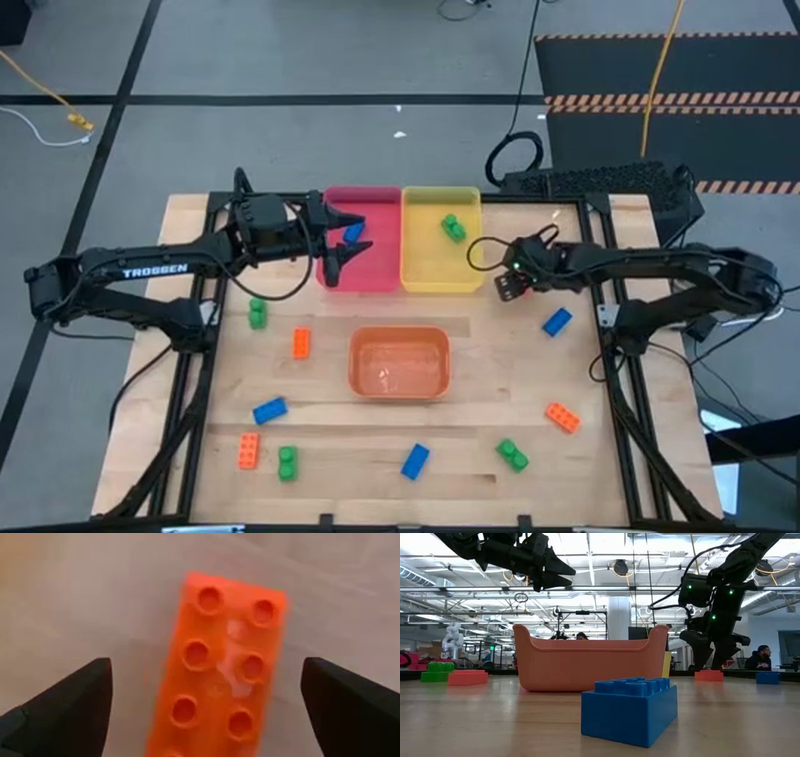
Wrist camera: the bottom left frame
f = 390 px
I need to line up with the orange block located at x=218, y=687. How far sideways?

Right 0.3 cm

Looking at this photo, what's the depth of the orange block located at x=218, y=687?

About 10.6 cm

